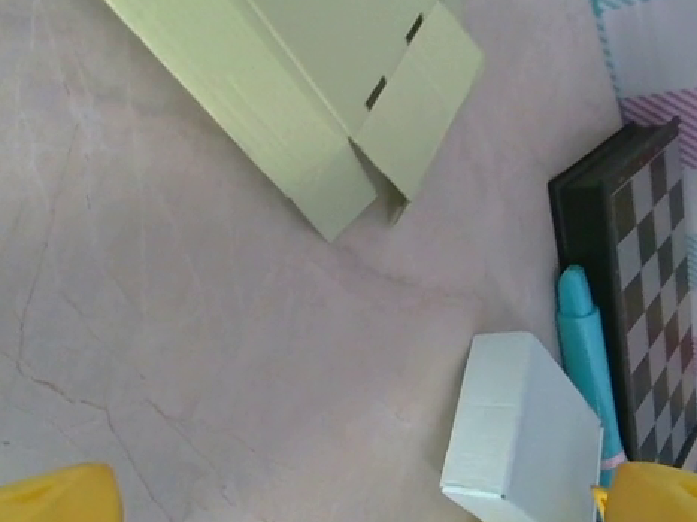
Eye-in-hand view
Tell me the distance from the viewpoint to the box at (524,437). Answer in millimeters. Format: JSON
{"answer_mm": 338}
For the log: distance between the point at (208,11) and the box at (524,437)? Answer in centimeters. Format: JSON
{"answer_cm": 27.7}
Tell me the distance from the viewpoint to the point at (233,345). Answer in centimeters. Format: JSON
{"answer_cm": 25.5}
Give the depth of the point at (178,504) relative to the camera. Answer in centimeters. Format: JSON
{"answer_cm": 24.0}
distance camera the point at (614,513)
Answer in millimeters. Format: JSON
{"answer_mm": 93}
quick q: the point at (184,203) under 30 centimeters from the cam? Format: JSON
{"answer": true}
